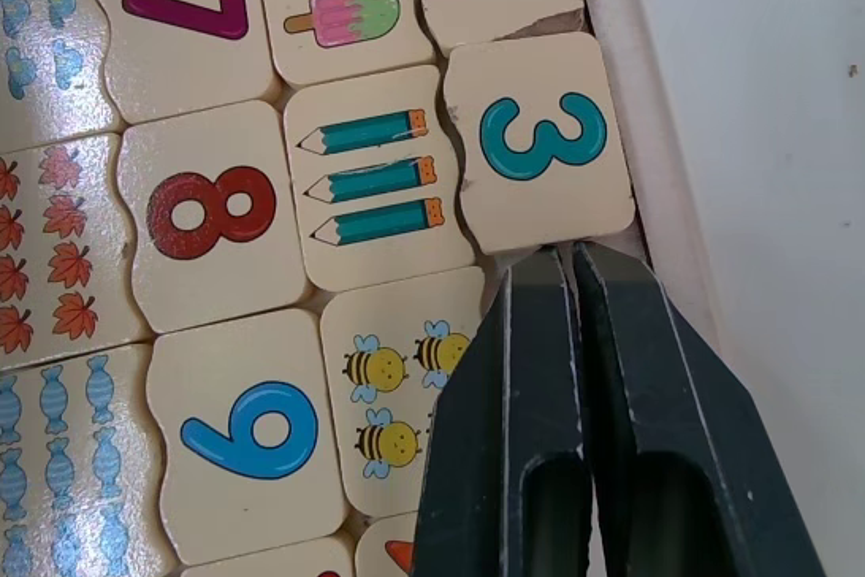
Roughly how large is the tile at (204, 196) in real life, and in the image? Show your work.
True span ≈ 3.5 cm
Edge pixels: (190, 114), (225, 317)
Apparent span = √((225 - 190)² + (317 - 114)²) = 206 px
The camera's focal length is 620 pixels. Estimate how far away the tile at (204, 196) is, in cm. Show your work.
Distance = focal length × true span / apparent span = 620 × 3.5 / 206 = 10.5 cm
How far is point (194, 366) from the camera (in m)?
0.099
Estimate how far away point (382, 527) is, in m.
0.096
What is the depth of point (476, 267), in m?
0.101
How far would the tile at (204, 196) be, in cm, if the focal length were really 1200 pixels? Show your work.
Distance = focal length × true span / apparent span = 1200 × 3.5 / 206 = 20.4 cm
